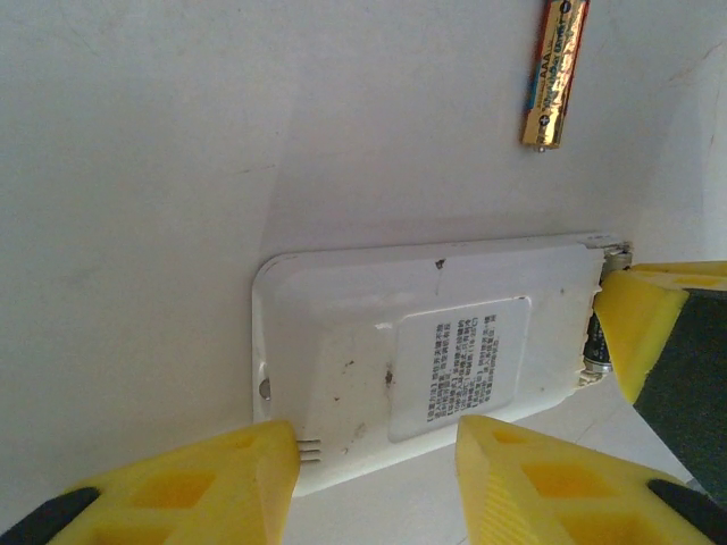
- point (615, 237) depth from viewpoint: 14 centimeters
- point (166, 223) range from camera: 8 centimeters
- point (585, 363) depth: 13 centimeters
